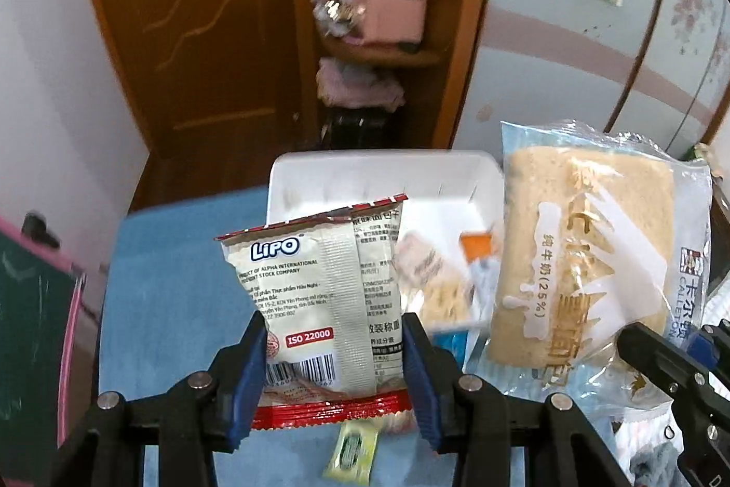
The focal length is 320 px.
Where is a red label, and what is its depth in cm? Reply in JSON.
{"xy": [320, 334], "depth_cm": 11.1}
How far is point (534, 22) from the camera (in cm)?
56.6
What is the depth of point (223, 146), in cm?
155.9
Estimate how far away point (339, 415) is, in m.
0.112
